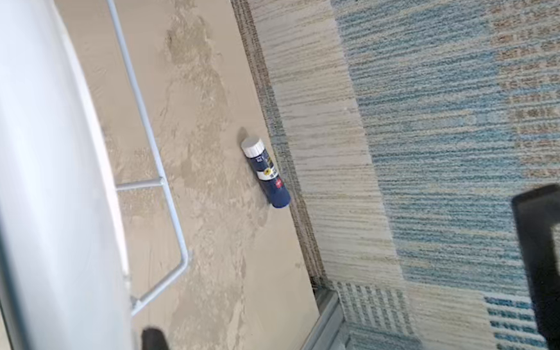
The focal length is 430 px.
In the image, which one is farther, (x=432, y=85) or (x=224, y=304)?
(x=432, y=85)

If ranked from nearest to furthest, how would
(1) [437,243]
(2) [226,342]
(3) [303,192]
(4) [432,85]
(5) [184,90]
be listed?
(5) [184,90] → (2) [226,342] → (4) [432,85] → (1) [437,243] → (3) [303,192]

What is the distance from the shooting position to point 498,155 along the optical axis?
0.579 metres

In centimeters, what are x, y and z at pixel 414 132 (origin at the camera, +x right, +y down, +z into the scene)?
(15.0, -5.3, 60.6)

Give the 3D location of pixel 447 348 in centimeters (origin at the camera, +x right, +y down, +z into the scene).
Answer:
(19.8, 20.5, 71.0)

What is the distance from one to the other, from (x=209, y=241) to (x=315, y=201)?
247 millimetres

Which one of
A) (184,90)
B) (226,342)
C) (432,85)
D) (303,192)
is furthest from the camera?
(303,192)

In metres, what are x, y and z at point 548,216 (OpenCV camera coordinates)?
(0.088, 0.011, 0.198)

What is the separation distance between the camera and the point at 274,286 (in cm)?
60.8

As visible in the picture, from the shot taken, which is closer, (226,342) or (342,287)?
(226,342)

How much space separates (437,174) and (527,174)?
8.1cm

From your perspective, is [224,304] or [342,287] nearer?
[224,304]

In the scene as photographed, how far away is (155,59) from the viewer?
0.432 metres

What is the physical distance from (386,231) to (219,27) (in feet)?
1.126

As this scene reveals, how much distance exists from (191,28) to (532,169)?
1.265 ft

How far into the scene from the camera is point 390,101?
602 millimetres

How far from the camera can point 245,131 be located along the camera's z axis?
57.0cm

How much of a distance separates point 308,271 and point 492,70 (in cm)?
36.2

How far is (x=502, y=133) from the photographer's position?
567 millimetres

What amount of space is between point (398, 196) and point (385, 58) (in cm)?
17.1

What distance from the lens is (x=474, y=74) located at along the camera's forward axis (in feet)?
1.816

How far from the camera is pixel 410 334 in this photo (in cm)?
72.8

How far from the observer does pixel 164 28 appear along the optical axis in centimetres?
44.6
